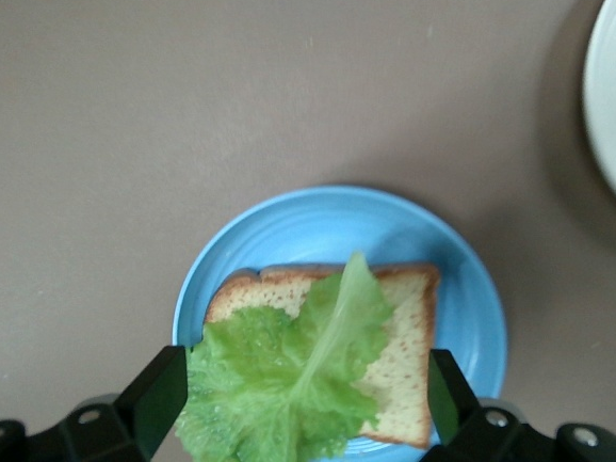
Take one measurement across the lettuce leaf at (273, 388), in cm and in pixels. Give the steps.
Real size ≈ 13.8 cm
Edge pixels: (177, 434), (386, 335)
Apparent size = √((386 − 177)² + (434 − 335)²) = 231 px
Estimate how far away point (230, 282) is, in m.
0.237
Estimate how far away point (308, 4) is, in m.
0.237
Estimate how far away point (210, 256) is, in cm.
24.0
